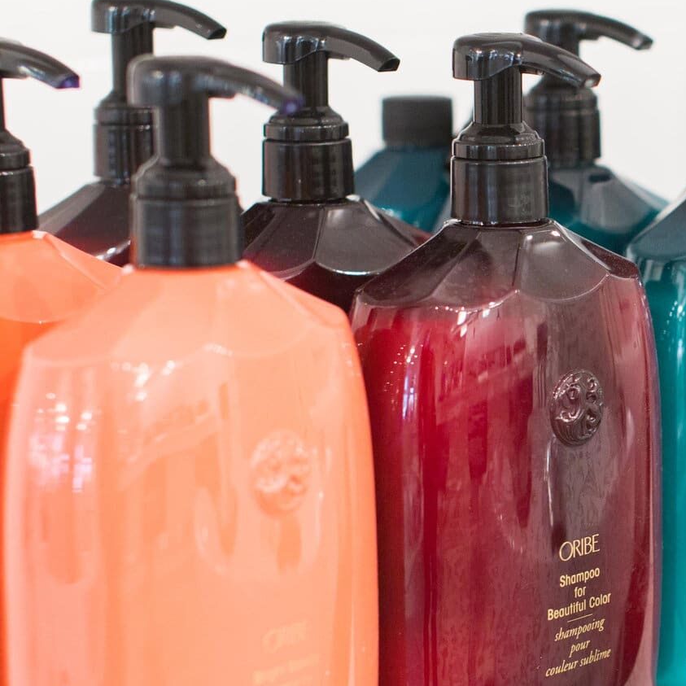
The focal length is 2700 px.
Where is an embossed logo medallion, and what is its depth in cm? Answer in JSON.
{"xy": [280, 472], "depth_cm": 81.7}
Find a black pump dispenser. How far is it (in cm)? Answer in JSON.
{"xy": [187, 161], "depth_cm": 80.7}
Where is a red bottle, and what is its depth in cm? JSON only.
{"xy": [510, 463], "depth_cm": 87.1}
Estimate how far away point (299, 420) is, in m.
0.818
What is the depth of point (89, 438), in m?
0.785
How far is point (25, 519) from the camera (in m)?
0.797
